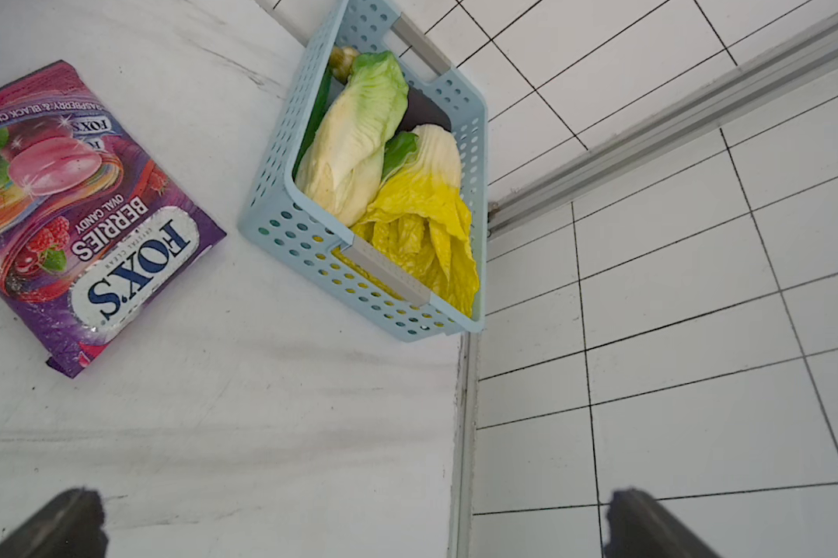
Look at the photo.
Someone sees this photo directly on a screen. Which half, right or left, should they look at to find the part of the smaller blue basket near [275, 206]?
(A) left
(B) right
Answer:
A
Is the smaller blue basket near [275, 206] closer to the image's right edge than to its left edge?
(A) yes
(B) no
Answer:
B
